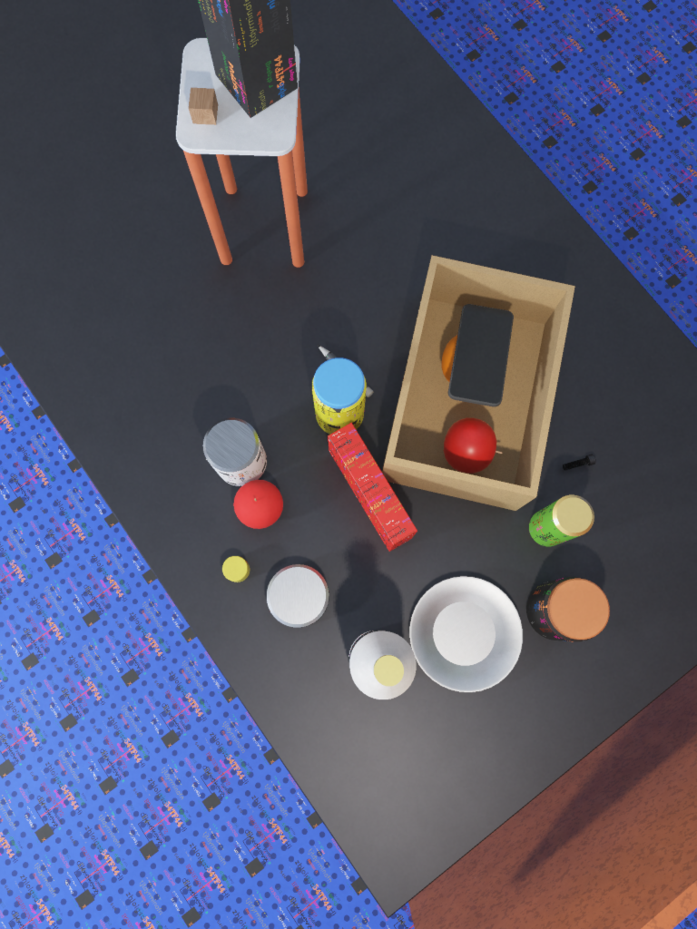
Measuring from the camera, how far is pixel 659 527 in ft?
3.58

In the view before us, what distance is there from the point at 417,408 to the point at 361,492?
0.19 metres

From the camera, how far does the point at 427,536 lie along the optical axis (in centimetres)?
108.8

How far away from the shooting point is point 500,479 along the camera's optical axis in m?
1.10

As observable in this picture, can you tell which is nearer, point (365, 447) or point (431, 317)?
point (365, 447)

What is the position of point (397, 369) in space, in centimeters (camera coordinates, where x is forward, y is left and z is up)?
(114.0, -7.4, 14.2)

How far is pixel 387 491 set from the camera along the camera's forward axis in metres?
1.01

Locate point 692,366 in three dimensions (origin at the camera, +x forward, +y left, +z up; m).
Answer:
(1.143, -0.516, 0.147)

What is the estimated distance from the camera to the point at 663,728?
48.18 inches

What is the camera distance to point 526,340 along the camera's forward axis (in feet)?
3.77

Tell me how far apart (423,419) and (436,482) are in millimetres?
127

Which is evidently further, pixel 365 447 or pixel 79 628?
pixel 79 628

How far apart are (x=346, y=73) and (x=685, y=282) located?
1044mm

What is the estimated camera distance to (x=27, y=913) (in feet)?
5.11

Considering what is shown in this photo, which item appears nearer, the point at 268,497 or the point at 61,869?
the point at 268,497

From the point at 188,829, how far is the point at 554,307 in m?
1.27

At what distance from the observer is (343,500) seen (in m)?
1.10
